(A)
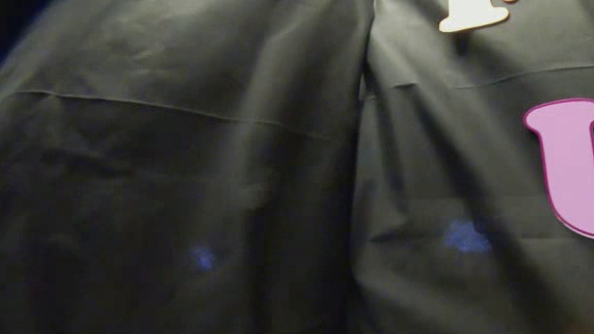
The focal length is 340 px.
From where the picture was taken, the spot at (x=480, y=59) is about 64.2 cm away.
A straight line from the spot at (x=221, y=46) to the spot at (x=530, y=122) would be 59.0 cm long.
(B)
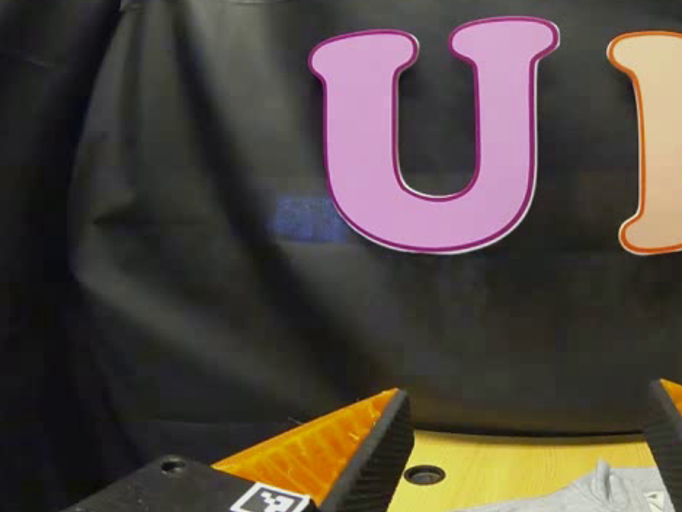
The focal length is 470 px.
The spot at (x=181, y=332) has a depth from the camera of 67.8 cm.
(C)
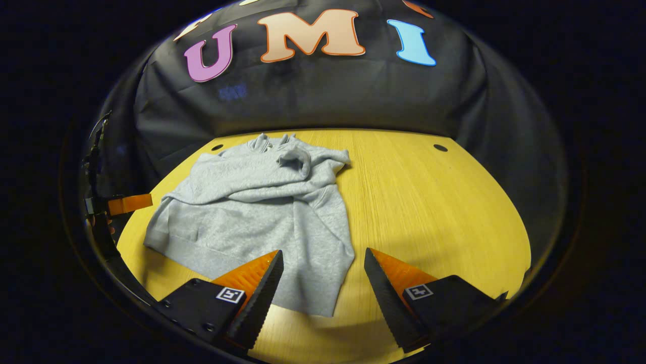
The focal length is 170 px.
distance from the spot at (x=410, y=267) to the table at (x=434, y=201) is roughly 22.5 cm
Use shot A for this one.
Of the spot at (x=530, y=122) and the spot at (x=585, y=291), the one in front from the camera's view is the spot at (x=585, y=291).
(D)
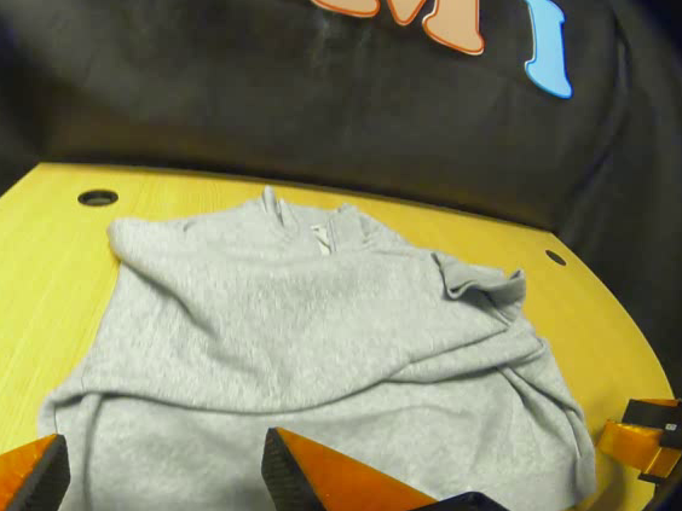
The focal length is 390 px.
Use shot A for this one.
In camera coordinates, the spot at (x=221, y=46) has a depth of 53.2 cm.
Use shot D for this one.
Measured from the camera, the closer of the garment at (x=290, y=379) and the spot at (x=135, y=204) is the garment at (x=290, y=379).
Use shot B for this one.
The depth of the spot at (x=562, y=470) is 48.5 cm.
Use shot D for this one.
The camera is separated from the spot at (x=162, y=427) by 17.8 cm.
